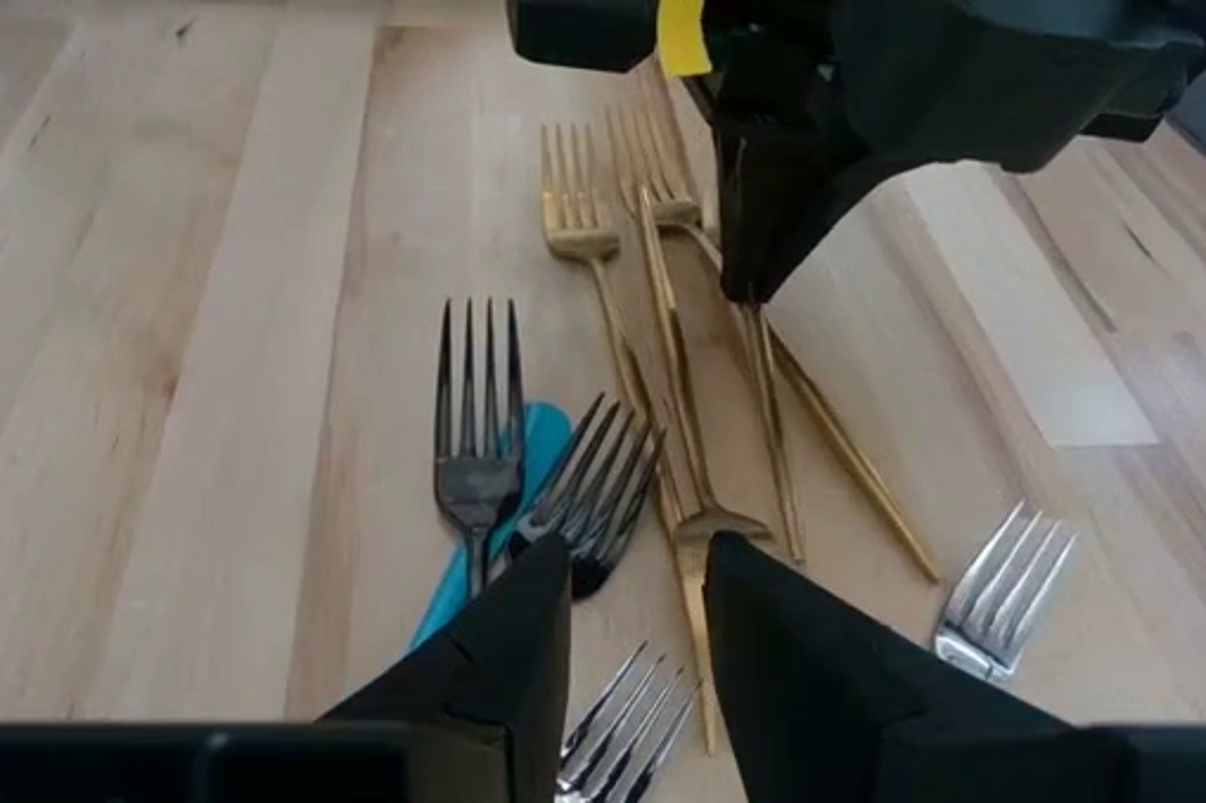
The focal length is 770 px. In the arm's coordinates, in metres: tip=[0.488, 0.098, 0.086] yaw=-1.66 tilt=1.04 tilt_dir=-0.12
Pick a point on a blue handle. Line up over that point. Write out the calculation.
Blue handle: pixel (548, 427)
Spot straight below the gripper: (595, 752)
Offset right in the image ≈ -0.013 m
Offset up in the image ≈ 0.093 m
Image right, in the arm's axes = (cos(yaw), sin(yaw)) = (cos(-1.66), sin(-1.66)) = (-0.089, -0.996)
Image up, in the arm's axes = (-sin(yaw), cos(yaw)) = (0.996, -0.089)
Move = offset right × image right + offset up × image up = -0.013 × (-0.089, -0.996) + 0.093 × (0.996, -0.089) = (0.094, 0.005) m
Goal = tip + move = (0.488, 0.098) + (0.094, 0.005) = (0.582, 0.103) m
Distance to move = √(0.094² + 0.005²) = 0.094 m
Lined up to begin with (within 0.02 m)? 0.094 ≥ 0.02, so no
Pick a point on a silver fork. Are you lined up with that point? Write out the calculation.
Silver fork: pixel (1008, 583)
Spot straight below the gripper: (595, 752)
Offset right in the image ≈ 0.118 m
Offset up in the image ≈ 0.049 m
Image right, in the arm's axes = (cos(yaw), sin(yaw)) = (cos(-1.66), sin(-1.66)) = (-0.089, -0.996)
Image up, in the arm's axes = (-sin(yaw), cos(yaw)) = (0.996, -0.089)
Move = offset right × image right + offset up × image up = 0.118 × (-0.089, -0.996) + 0.049 × (0.996, -0.089) = (0.038, -0.122) m
Goal = tip + move = (0.488, 0.098) + (0.038, -0.122) = (0.526, -0.024) m
Distance to move = √(0.038² + (-0.122)²) = 0.128 m
Lined up (within 0.02 m)? 0.128 ≥ 0.02, so no
